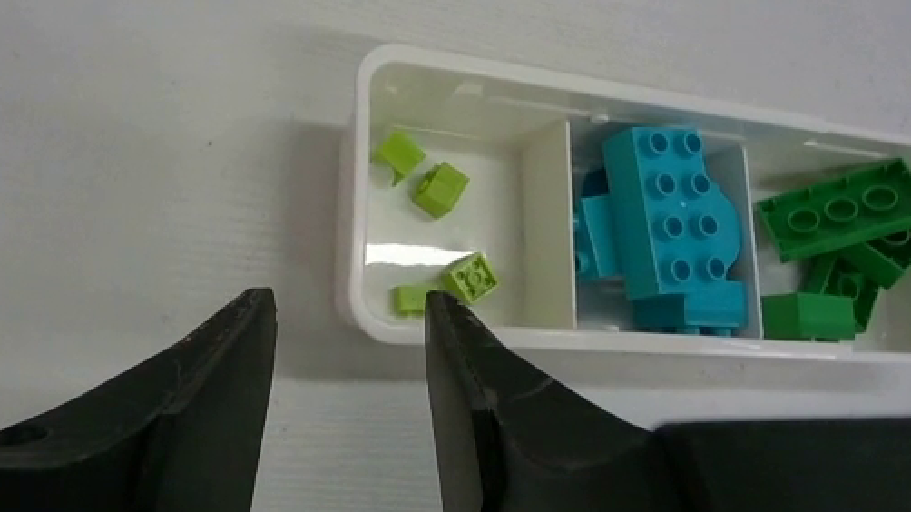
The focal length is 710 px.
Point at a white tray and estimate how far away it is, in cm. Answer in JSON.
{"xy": [521, 128], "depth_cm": 28.4}
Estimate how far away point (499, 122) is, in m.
0.280
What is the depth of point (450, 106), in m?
0.267
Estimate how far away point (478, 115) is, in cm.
27.4
